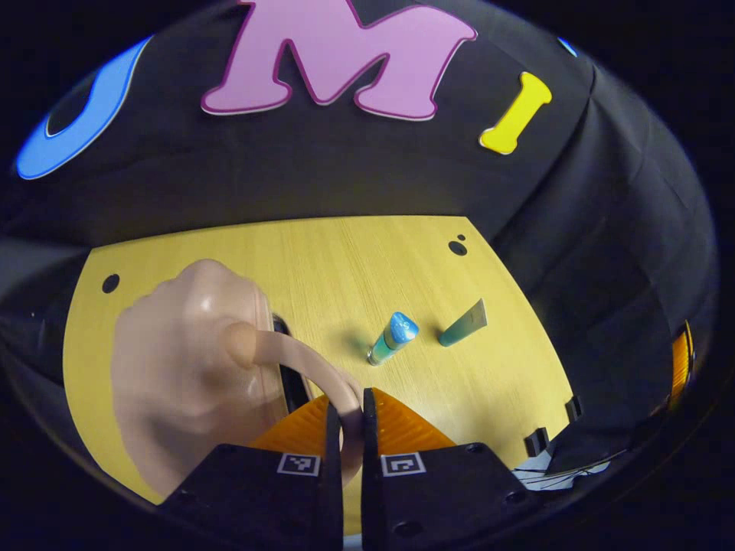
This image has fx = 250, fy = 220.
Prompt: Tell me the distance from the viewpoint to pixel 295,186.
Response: Approx. 41.0 centimetres

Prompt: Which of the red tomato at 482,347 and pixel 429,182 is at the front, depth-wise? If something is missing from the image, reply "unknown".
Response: unknown

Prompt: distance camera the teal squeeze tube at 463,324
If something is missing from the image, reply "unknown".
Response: Approx. 36.3 centimetres

